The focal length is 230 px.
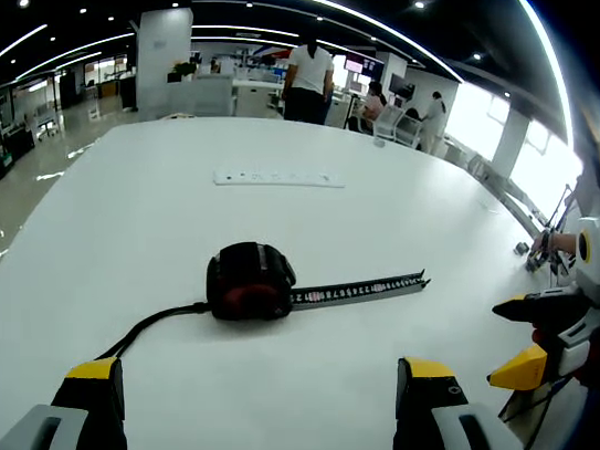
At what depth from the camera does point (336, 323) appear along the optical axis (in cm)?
26.1

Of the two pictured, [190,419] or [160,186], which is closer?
[190,419]

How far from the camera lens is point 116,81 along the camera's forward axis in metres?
3.32

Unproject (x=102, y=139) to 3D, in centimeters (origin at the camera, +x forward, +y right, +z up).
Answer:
(57.2, -67.8, 32.9)

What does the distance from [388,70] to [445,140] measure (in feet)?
5.50

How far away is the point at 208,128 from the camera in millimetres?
731

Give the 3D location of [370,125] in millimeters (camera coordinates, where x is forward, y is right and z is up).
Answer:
(3115, 1055, 1455)

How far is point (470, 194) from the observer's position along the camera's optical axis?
95.0cm

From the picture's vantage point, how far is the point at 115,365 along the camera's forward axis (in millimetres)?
63

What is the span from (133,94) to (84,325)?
5.75 m

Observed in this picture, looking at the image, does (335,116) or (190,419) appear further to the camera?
(335,116)

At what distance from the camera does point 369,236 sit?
1.370 ft

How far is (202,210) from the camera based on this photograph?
1.210 ft

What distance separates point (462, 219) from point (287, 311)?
0.69 m

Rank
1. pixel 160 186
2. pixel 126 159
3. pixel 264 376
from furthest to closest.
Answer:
1. pixel 126 159
2. pixel 160 186
3. pixel 264 376

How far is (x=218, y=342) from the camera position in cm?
20.9

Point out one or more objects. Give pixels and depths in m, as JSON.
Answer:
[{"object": "case", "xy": [250, 282], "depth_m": 0.194}]

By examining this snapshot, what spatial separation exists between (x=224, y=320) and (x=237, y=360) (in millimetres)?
49
